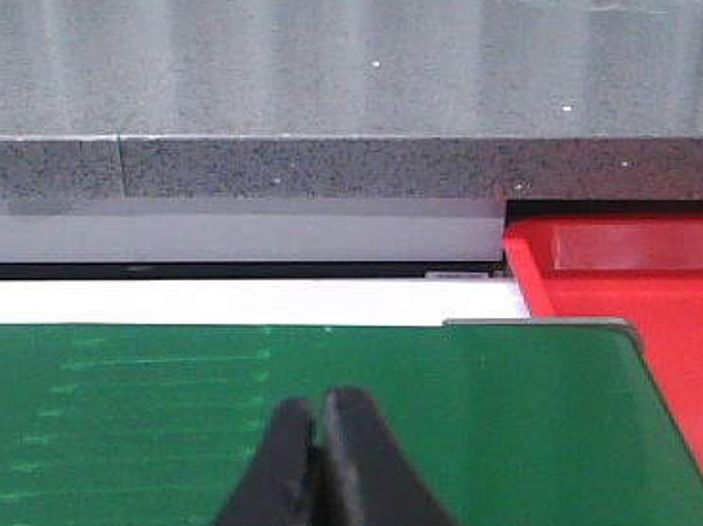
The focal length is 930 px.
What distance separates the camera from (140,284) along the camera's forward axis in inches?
22.29

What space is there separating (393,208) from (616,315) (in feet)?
0.452

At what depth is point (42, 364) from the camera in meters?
0.359

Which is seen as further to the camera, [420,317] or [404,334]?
[420,317]

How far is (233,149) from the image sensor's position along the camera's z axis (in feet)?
1.716

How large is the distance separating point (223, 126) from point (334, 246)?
9.9 cm

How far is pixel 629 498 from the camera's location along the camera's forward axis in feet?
0.962

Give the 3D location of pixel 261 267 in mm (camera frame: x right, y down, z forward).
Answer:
(-56, 3, 577)

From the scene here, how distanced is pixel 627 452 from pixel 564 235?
0.248 m

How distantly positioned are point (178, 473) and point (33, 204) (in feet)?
0.995

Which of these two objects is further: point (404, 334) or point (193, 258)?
point (193, 258)

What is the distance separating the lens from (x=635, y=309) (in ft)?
1.706

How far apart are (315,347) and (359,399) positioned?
25.7 centimetres

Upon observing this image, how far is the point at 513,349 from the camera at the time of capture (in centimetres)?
36.6

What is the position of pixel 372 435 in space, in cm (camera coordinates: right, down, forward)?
(0.2, 1.8, 10.2)

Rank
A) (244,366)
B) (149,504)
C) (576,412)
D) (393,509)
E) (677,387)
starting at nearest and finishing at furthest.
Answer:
(393,509)
(149,504)
(576,412)
(244,366)
(677,387)

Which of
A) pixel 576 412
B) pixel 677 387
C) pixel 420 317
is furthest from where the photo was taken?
pixel 420 317

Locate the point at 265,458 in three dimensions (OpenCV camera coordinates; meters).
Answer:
(-0.009, 0.020, 0.096)

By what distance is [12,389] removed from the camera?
0.344m

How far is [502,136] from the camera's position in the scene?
518 mm

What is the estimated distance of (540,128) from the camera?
1.730 feet

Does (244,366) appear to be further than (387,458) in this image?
Yes

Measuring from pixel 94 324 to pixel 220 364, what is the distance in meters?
0.063
